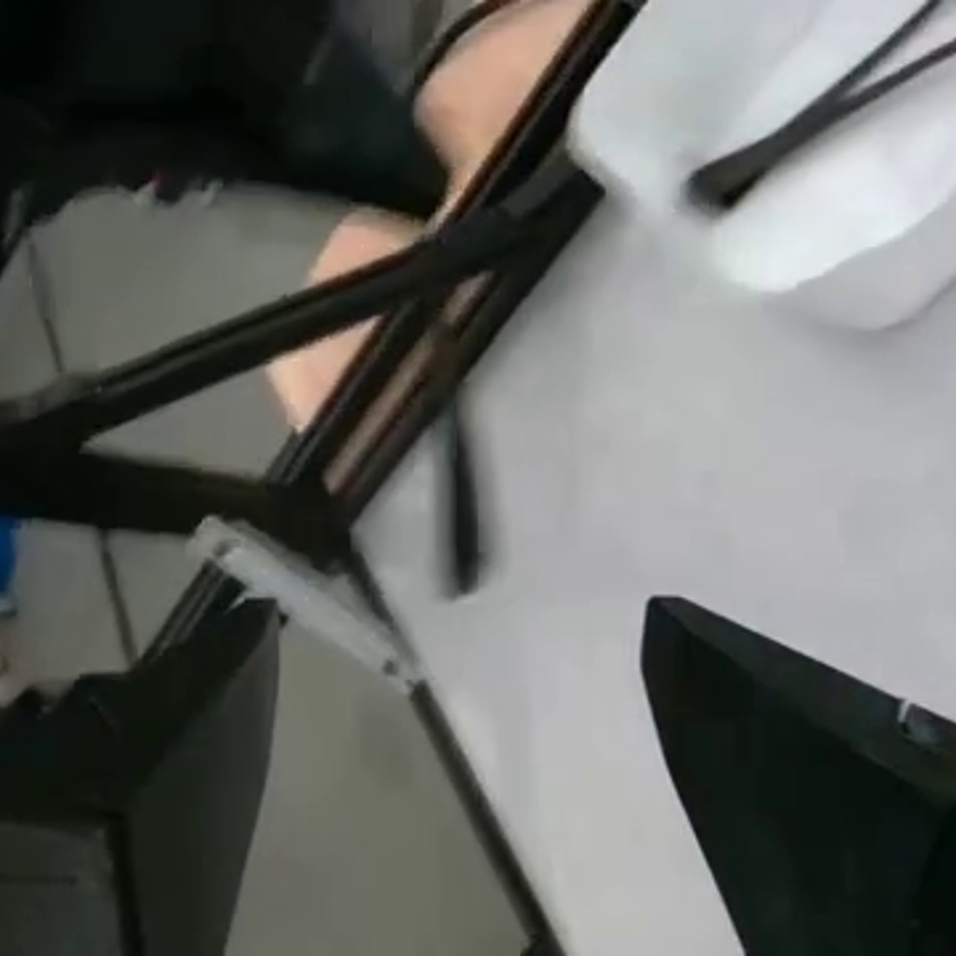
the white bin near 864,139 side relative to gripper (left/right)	right
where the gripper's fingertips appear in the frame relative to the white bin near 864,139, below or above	below
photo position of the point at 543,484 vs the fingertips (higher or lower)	higher
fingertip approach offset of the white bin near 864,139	10 in
